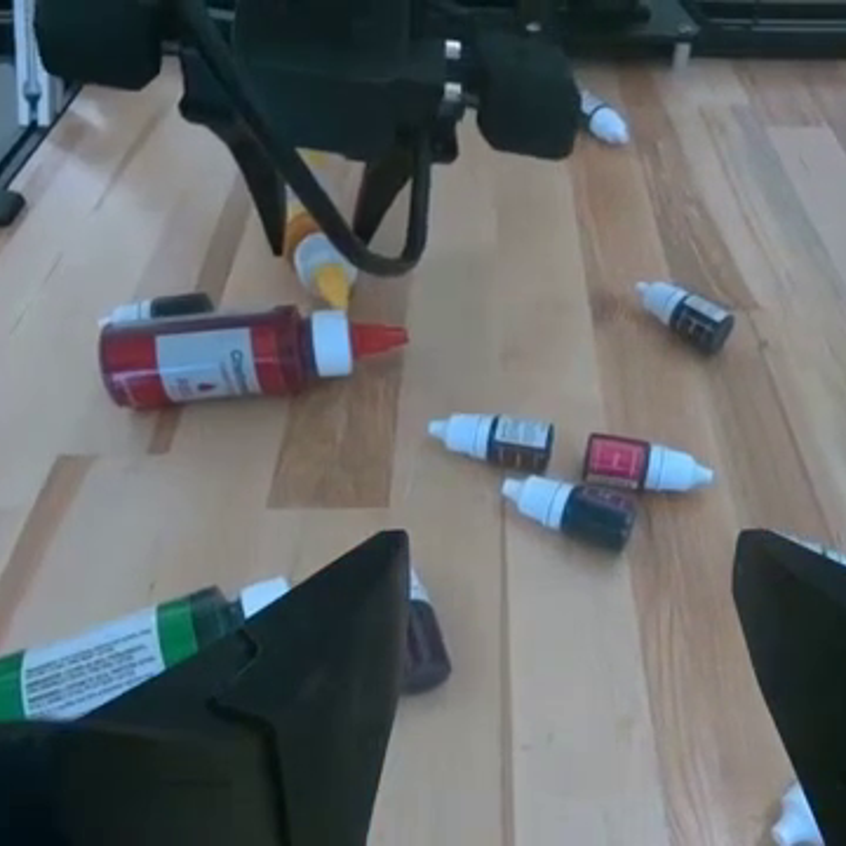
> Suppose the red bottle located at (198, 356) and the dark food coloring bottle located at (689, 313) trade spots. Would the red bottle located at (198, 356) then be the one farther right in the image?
Yes.
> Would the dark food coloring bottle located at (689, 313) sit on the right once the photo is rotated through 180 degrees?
No.
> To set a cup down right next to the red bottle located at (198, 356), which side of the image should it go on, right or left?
Left.
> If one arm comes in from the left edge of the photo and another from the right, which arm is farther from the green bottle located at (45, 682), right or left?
Right.
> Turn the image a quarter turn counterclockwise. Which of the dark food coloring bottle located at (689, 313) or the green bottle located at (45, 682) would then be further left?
The dark food coloring bottle.
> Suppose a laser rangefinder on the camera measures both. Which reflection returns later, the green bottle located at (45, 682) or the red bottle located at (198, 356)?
The red bottle.
